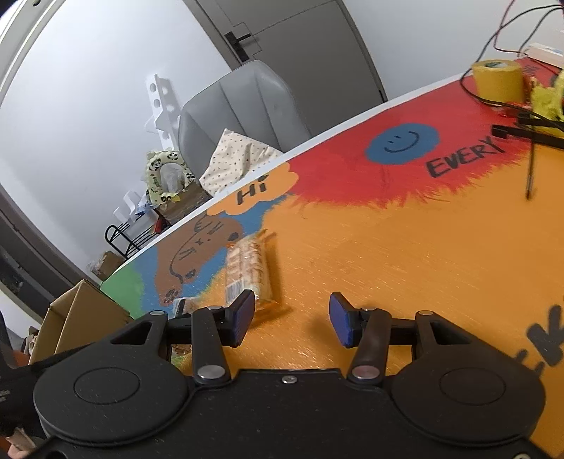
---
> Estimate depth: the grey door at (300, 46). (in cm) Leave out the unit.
137
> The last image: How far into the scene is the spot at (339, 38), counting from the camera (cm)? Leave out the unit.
135
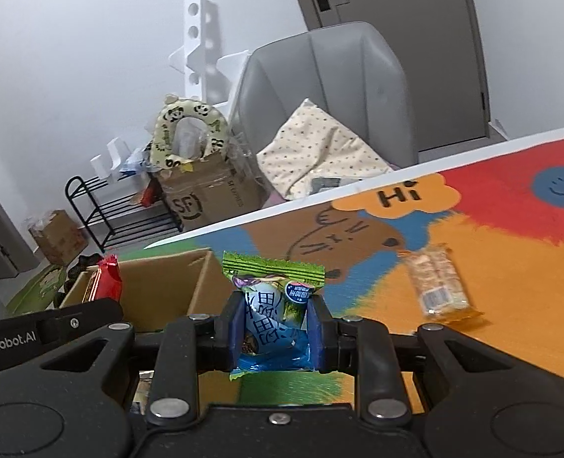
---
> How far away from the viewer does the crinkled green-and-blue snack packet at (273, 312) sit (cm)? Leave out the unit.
13
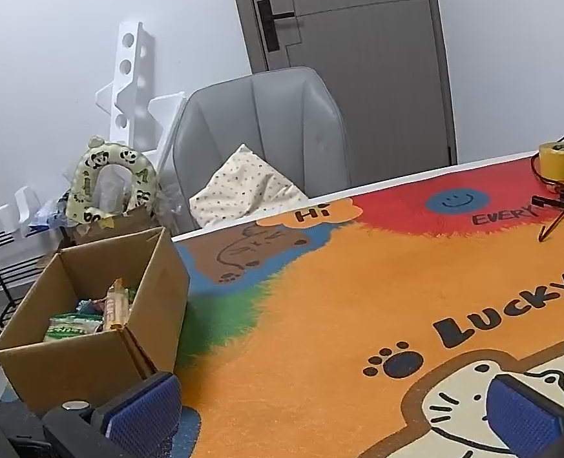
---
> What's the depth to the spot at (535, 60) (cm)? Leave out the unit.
126
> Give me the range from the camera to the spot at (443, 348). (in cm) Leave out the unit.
40
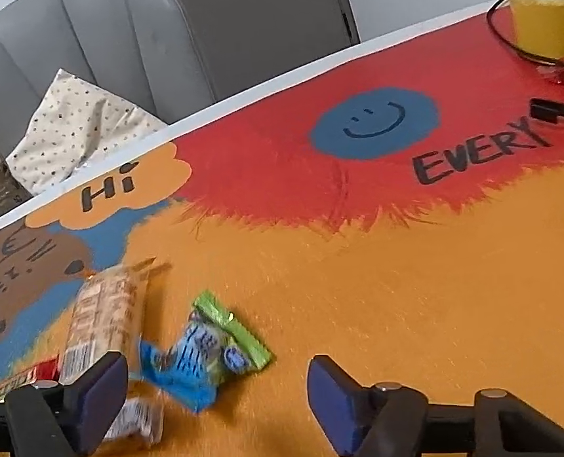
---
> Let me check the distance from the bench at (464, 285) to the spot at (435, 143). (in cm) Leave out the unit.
12
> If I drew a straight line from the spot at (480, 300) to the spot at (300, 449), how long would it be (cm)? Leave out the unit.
10
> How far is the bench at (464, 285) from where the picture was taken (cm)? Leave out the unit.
21
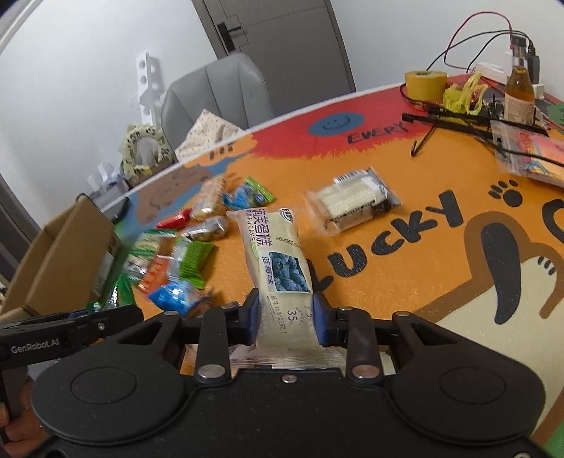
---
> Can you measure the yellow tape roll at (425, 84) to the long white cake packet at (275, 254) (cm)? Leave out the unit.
39
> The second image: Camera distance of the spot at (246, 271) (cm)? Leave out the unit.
15
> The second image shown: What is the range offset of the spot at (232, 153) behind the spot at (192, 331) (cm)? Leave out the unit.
160
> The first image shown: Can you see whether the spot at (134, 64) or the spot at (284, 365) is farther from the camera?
spot at (134, 64)
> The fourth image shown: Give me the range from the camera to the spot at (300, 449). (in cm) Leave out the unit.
18
